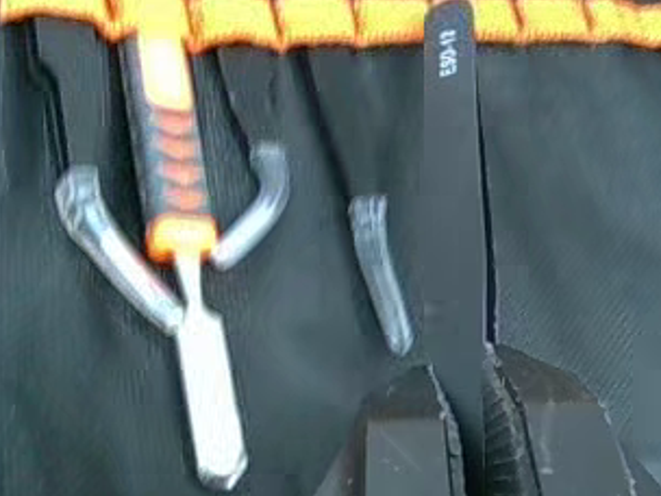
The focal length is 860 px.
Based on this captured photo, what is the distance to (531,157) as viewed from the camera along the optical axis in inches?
6.72

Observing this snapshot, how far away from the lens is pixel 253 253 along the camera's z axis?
143 millimetres

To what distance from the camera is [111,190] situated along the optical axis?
0.140 meters

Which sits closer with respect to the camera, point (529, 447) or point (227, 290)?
point (529, 447)

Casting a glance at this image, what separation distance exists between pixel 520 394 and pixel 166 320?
0.218ft

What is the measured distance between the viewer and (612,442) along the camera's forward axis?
0.231 feet

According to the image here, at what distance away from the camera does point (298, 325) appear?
138 millimetres

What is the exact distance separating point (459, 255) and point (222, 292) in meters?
0.044

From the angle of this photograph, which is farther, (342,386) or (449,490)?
(342,386)

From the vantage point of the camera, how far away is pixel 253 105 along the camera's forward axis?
156mm

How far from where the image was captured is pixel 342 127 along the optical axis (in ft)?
0.524

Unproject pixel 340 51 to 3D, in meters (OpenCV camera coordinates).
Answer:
(0.002, -0.038, 0.168)

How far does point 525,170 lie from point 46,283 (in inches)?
3.64

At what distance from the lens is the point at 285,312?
0.454ft

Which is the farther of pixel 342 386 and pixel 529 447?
pixel 342 386

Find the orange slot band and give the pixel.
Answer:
[348,9]

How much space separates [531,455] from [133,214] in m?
0.088

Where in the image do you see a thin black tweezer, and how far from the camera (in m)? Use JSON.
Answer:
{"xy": [451, 192], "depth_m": 0.118}

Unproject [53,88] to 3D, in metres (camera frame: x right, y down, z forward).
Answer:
(-0.044, -0.025, 0.141)
